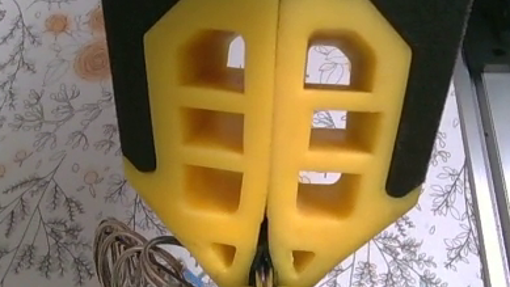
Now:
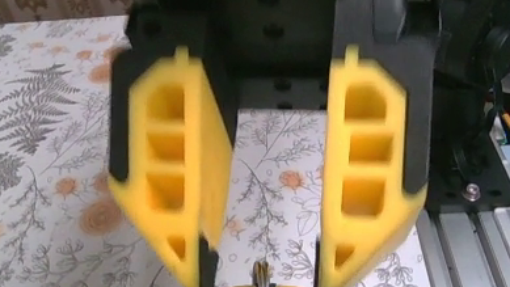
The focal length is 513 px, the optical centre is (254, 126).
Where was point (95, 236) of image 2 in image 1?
[92, 82]
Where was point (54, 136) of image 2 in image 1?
out of view
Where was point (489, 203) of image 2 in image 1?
out of view
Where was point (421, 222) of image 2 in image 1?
[460, 81]
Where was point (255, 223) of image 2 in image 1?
hidden
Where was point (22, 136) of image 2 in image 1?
out of view
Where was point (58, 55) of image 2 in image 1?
out of view
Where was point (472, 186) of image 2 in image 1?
out of view
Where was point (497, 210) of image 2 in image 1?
out of view
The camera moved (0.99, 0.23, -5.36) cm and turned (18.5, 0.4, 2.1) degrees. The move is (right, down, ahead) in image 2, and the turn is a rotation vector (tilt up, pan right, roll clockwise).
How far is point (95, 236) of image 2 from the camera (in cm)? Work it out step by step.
Match in image 1: (92, 82)
Lens distortion: small
With the camera's turn undone = (92, 82) rotated by (-18.5, -0.4, -2.1) degrees = (85, 256)
Shift in y = 256 − 236 = 20 px
Pixels from centre = 256 − 126 = 130 px
Depth = (focal length × move down − pixels from centre × move ahead) / shift = (513 × 0.23 − 130 × (-5.36)) / 20 = (117.99 − (-696.8)) / 20 = 814.79 / 20 = 40.7 cm
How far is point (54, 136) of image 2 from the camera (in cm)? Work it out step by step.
Match in image 1: out of view, so can't triangulate
Depth by eye ≈ 51.4 cm
